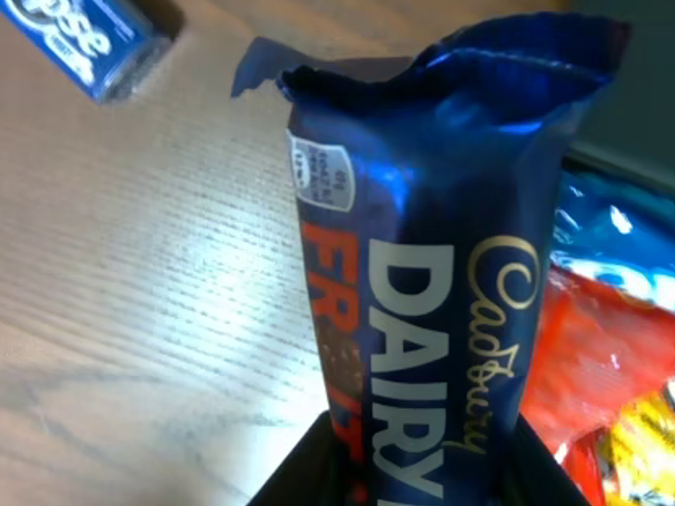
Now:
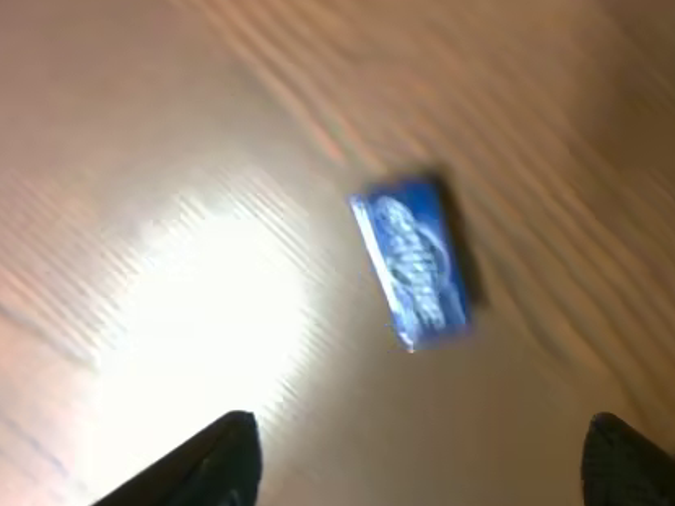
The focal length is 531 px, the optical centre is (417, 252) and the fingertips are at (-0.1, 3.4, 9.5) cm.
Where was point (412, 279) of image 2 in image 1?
[56, 14]
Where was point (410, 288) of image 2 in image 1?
[60, 26]
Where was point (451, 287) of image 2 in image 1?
out of view
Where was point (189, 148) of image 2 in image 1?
out of view
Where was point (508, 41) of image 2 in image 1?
out of view
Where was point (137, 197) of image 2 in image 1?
out of view
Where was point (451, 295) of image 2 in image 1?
[101, 9]
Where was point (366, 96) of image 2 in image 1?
out of view
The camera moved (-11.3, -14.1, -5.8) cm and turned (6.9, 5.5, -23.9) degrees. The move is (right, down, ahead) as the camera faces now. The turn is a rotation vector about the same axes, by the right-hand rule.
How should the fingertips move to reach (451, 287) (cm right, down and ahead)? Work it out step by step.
In image 1: out of view, so can't triangulate
Depth ≈ 25.9 cm
Right of the camera = (x - centre x) · depth / focal length = (451 - 417) · 25.9 / 531 = 1.7 cm
Down from the camera = (y - centre y) · depth / focal length = (287 - 252) · 25.9 / 531 = 1.7 cm
From the fingertips = (right, down, depth) - fingertips = (1.7, 1.7, 25.9) - (-0.1, 3.4, 9.5) = (1.8, -1.7, 16.4) cm
Is that point where the fingertips would close? no
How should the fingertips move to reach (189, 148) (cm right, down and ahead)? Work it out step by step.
In image 1: out of view, so can't triangulate
Depth ≈ 27.4 cm
Right of the camera = (x - centre x) · depth / focal length = (189 - 417) · 27.4 / 531 = -11.8 cm
Down from the camera = (y - centre y) · depth / focal length = (148 - 252) · 27.4 / 531 = -5.4 cm
From the fingertips = (right, down, depth) - fingertips = (-11.8, -5.4, 27.4) - (-0.1, 3.4, 9.5) = (-11.7, -8.8, 17.9) cm
Is that point where the fingertips would close? no
